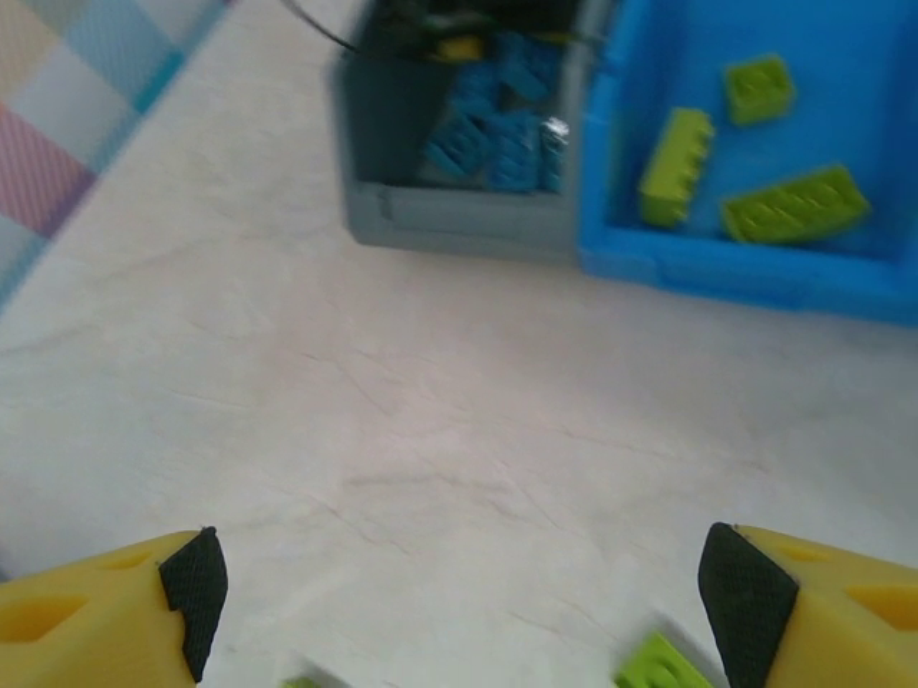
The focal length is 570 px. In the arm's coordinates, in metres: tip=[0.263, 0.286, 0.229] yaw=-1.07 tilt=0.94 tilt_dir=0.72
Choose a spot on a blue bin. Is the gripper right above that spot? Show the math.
Blue bin: at (748, 273)
Going straight down, the gripper lands at: (585, 595)
Error right in the image ≈ 0.097 m
Error up in the image ≈ 0.137 m
Image right, in the arm's axes = (cos(yaw), sin(yaw)) = (cos(-1.07), sin(-1.07)) = (0.480, -0.877)
Image up, in the arm's axes = (-sin(yaw), cos(yaw)) = (0.877, 0.480)
Move = error right × image right + error up × image up = 0.097 × (0.480, -0.877) + 0.137 × (0.877, 0.480) = (0.167, -0.019) m
Goal = tip + move = (0.263, 0.286) + (0.167, -0.019) = (0.430, 0.267) m
Distance to move = √(0.167² + (-0.019)²) = 0.168 m
Lined up (within 0.02 m)? 0.168 ≥ 0.02, so no
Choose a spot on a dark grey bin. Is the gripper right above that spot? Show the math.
Dark grey bin: at (459, 224)
Going straight down, the gripper lands at: (585, 595)
Error right in the image ≈ -0.045 m
Error up in the image ≈ 0.198 m
Image right, in the arm's axes = (cos(yaw), sin(yaw)) = (cos(-1.07), sin(-1.07)) = (0.480, -0.877)
Image up, in the arm's axes = (-sin(yaw), cos(yaw)) = (0.877, 0.480)
Move = error right × image right + error up × image up = -0.045 × (0.480, -0.877) + 0.198 × (0.877, 0.480) = (0.152, 0.135) m
Goal = tip + move = (0.263, 0.286) + (0.152, 0.135) = (0.415, 0.421) m
Distance to move = √(0.152² + 0.135²) = 0.203 m
Lined up (within 0.02 m)? 0.203 ≥ 0.02, so no
